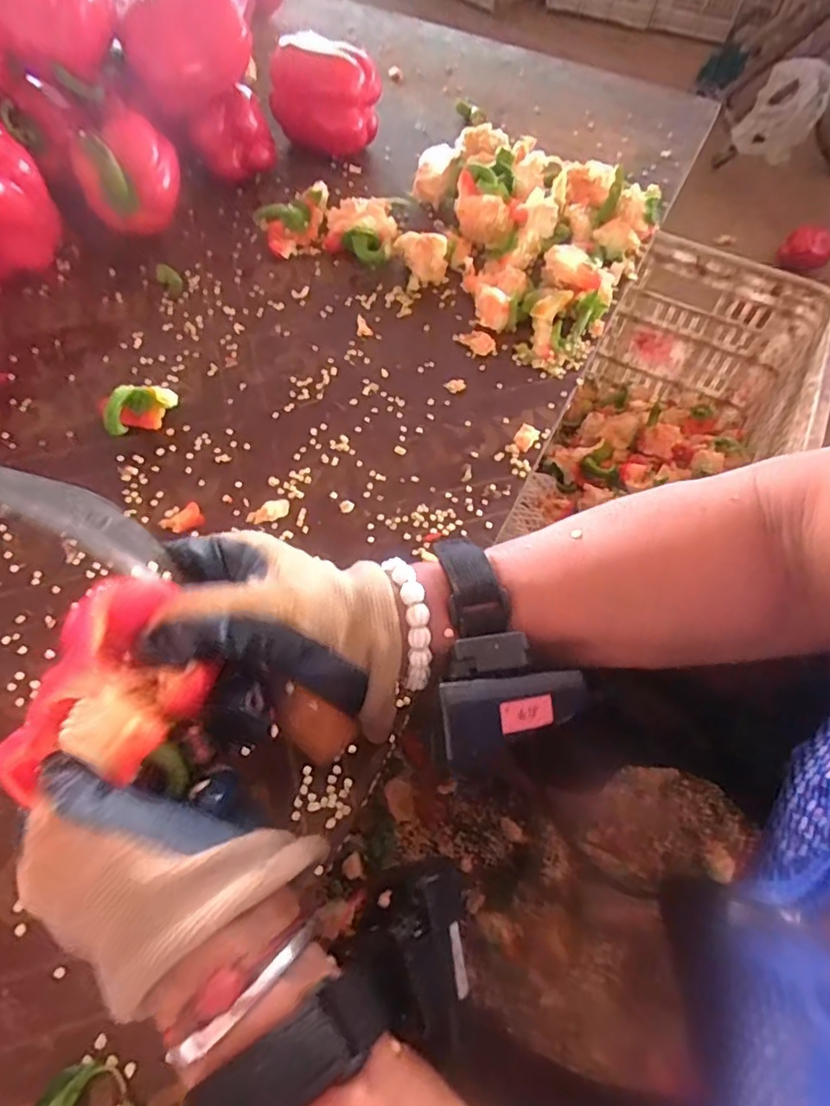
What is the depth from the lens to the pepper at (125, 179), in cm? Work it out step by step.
Edges: (125, 108), (125, 235)
True span across the view ≈ 10.6 cm
Span in pixels = 235 - 108 = 127 px
Focal length ≈ 600 px
Depth = focal length * true span / span in pixels = 600 * 10.6 / 127 = 50.1 cm
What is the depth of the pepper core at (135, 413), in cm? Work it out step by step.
Edges: (101, 408), (178, 403)
True span across the view ≈ 5.3 cm
Span in pixels = sqrt((178 - 101)^2 + (408 - 403)^2) = 77 px
Depth = focal length * true span / span in pixels = 600 * 5.3 / 77 = 41.3 cm
